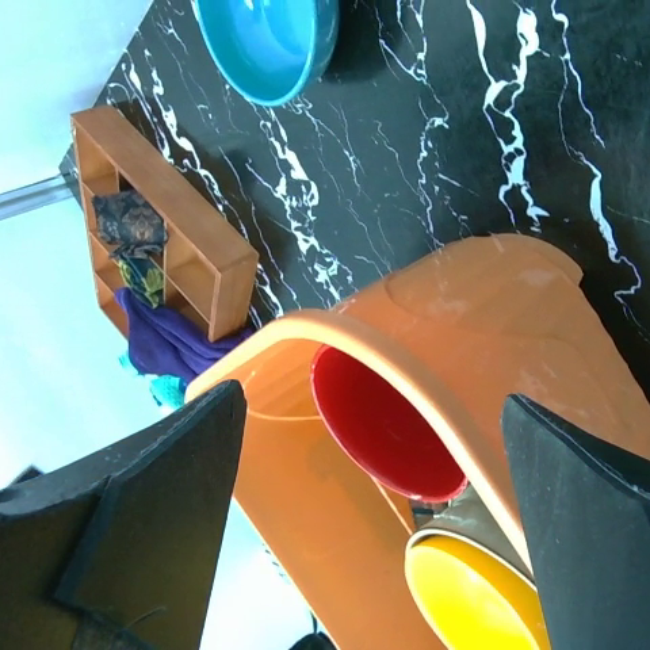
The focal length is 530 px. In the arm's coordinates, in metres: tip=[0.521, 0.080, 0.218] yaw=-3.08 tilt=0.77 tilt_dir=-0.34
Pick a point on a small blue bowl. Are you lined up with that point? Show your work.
Small blue bowl: at (270, 46)
Going straight down, the gripper lands at: (629, 201)
Gap right in the picture ≈ -0.256 m
Gap up in the picture ≈ 0.058 m
Picture right, in the arm's axes = (cos(yaw), sin(yaw)) = (cos(-3.08), sin(-3.08)) = (-0.998, -0.062)
Picture up, in the arm's axes = (-sin(yaw), cos(yaw)) = (0.062, -0.998)
Move = gap right · picture right + gap up · picture up = -0.256 · (-0.998, -0.062) + 0.058 · (0.062, -0.998) = (0.259, -0.042) m
New position = tip + move = (0.521, 0.080) + (0.259, -0.042) = (0.780, 0.038) m
Distance to move = √(0.259² + (-0.042)²) = 0.262 m
Lined up (within 0.02 m)? 0.262 ≥ 0.02, so no
